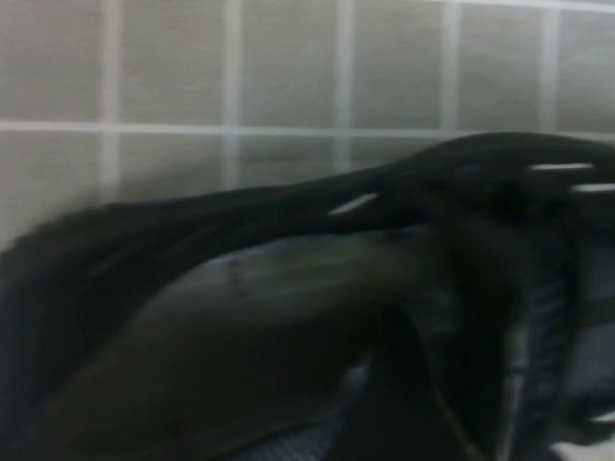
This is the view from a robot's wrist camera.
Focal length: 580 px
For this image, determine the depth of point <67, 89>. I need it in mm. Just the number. 189
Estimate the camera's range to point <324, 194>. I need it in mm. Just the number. 197
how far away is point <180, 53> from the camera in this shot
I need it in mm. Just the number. 196
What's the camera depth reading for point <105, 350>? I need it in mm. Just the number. 188
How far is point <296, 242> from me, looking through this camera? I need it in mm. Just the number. 198
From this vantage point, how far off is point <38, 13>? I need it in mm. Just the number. 187
